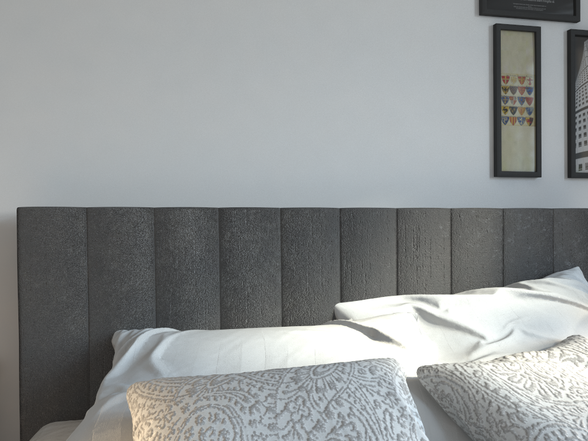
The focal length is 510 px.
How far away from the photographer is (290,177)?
1.57m

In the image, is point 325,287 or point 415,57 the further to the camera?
point 415,57

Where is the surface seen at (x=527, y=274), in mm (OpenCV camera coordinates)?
(703, 134, 1534)

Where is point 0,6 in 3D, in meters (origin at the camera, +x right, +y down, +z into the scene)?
(-0.81, -0.62, 1.41)

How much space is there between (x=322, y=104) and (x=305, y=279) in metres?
0.56

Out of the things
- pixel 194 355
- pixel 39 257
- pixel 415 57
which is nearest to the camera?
pixel 194 355

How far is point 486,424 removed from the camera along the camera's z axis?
0.88 metres

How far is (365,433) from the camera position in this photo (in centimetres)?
78

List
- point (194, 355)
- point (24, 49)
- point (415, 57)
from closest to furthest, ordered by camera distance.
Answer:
point (194, 355), point (24, 49), point (415, 57)

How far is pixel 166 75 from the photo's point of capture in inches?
58.9

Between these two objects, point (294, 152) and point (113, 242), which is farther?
point (294, 152)

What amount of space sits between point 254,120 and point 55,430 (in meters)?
0.98

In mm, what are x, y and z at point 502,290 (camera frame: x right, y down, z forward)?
(569, 165, 1387)

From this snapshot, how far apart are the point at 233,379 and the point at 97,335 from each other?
62 cm

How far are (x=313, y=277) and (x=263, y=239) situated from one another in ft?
0.57

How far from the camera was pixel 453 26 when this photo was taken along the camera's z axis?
1663mm

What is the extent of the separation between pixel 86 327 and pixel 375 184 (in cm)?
94

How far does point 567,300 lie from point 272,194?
87 centimetres

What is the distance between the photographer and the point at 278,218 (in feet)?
4.59

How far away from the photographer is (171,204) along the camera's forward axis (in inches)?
59.1

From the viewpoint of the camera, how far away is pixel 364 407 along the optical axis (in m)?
0.82

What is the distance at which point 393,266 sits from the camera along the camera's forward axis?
1461 mm

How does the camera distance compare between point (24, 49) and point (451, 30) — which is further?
point (451, 30)
